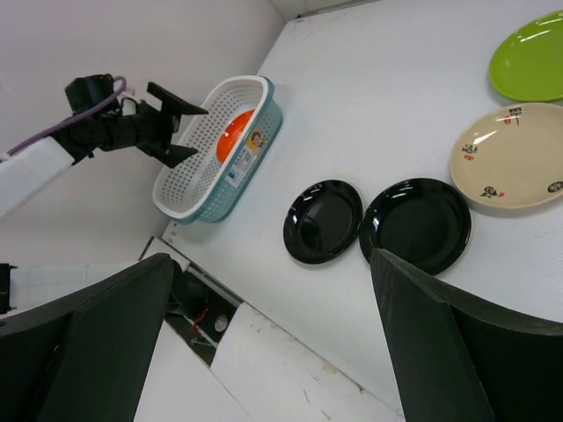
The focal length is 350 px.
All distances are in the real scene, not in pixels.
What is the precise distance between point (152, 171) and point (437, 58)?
66.9 centimetres

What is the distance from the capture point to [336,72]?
73.1 cm

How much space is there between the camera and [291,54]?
87.2 cm

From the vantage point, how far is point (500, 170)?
435 millimetres

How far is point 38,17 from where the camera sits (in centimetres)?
65.4

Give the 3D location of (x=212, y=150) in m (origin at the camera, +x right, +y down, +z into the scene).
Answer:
(-0.182, -0.161, 0.894)

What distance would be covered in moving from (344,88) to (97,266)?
0.549 meters

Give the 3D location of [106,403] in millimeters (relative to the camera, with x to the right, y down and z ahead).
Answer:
(-48, 52, 94)

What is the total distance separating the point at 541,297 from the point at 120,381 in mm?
409

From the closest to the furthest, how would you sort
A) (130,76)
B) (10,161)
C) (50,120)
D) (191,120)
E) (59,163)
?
(10,161)
(59,163)
(50,120)
(130,76)
(191,120)

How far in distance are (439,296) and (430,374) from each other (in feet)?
0.067

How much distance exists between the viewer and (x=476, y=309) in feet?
0.264

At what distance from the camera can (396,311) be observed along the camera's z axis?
0.116 m

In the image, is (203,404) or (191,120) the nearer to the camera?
(203,404)

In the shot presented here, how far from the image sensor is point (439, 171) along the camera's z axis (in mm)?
490

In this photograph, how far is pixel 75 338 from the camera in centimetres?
8.0

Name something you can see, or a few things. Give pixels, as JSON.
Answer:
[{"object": "bin", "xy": [208, 179]}]

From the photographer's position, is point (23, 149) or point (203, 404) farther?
point (203, 404)
